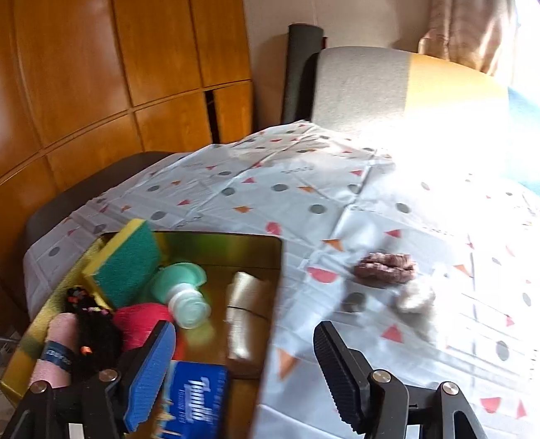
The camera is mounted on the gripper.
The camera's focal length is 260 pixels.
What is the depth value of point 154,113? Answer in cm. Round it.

94 cm

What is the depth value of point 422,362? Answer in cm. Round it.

20 cm

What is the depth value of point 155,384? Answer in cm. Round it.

7 cm

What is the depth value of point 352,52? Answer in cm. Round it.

82 cm

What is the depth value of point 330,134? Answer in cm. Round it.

77 cm

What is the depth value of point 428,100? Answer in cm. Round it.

70 cm

